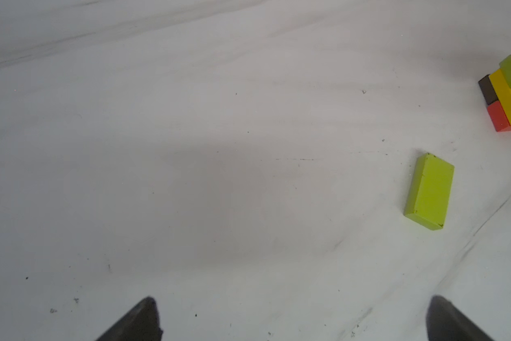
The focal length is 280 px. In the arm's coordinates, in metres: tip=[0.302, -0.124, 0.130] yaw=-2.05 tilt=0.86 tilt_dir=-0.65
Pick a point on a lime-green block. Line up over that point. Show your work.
Lime-green block: at (432, 178)
Where the gripper would land: (259, 294)
Offset right in the image ~ 0.154 m
Offset up in the image ~ 0.088 m
Image right, in the arm's axes = (cos(yaw), sin(yaw)) = (cos(-2.05), sin(-2.05)) = (-0.461, -0.887)
Image up, in the arm's axes = (-sin(yaw), cos(yaw)) = (0.887, -0.461)
Move = offset right * image right + offset up * image up = 0.154 * (-0.461, -0.887) + 0.088 * (0.887, -0.461) = (0.007, -0.177) m
Target = tip + move = (0.302, -0.124) + (0.007, -0.177) = (0.309, -0.301) m
Length of the move = sqrt(0.007**2 + (-0.177)**2) = 0.177 m
Lined up before the move (within 0.02 m)? 0.177 >= 0.02, so no
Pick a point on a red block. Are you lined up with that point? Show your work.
Red block: at (497, 116)
Where the gripper would land: (259, 294)
Offset right in the image ~ 0.254 m
Offset up in the image ~ 0.161 m
Image right, in the arm's axes = (cos(yaw), sin(yaw)) = (cos(-2.05), sin(-2.05)) = (-0.461, -0.887)
Image up, in the arm's axes = (-sin(yaw), cos(yaw)) = (0.887, -0.461)
Move = offset right * image right + offset up * image up = 0.254 * (-0.461, -0.887) + 0.161 * (0.887, -0.461) = (0.026, -0.300) m
Target = tip + move = (0.302, -0.124) + (0.026, -0.300) = (0.328, -0.424) m
Length of the move = sqrt(0.026**2 + (-0.300)**2) = 0.301 m
Lined up (within 0.02 m)? 0.301 >= 0.02, so no
